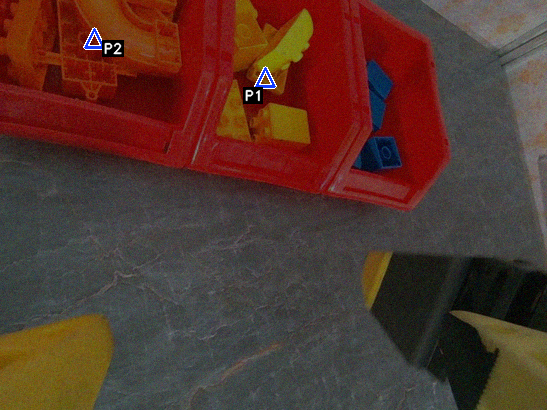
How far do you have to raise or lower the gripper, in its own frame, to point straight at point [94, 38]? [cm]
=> Up 7.5 centimeters
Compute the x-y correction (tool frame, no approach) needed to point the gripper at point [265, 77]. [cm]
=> Left 0.9 centimeters; up 4.5 centimeters
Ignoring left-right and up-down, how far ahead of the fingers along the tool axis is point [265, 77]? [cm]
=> About 24.7 centimeters
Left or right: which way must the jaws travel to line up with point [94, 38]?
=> Left
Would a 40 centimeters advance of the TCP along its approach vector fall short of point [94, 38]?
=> Nope
